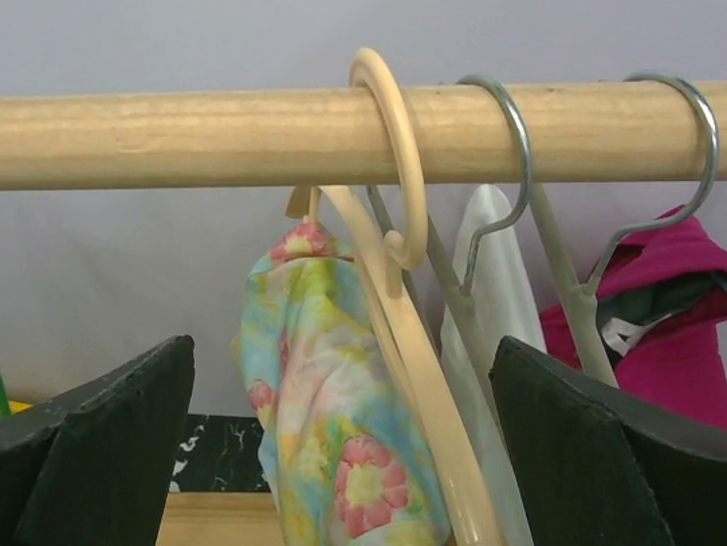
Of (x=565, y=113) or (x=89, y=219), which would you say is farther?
(x=89, y=219)

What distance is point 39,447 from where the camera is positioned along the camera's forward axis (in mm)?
74

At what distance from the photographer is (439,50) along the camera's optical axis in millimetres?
368

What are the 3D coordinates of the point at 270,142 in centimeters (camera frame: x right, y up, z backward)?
(-2.5, 3.5, -14.2)

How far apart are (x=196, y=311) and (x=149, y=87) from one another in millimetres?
255

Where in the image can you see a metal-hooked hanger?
(710,152)

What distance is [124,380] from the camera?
105 mm

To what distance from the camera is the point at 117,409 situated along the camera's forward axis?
0.327 ft

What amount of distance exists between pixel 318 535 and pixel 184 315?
0.37 m

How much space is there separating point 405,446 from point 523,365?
0.15 metres

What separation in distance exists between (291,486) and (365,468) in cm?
5.8

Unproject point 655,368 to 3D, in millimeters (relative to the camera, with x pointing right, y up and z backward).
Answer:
(165, -54, -300)

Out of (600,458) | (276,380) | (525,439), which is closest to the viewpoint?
(600,458)

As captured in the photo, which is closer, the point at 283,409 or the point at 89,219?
the point at 283,409

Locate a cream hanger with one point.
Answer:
(399, 299)

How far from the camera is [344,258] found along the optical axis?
34.3cm

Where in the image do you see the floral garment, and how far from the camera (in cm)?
(338,405), 27.0 cm

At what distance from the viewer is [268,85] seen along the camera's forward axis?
387 mm

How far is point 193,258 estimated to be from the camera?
0.51 metres

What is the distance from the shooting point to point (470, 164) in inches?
5.64

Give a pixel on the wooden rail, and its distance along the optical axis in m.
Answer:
[177,133], 0.141 m
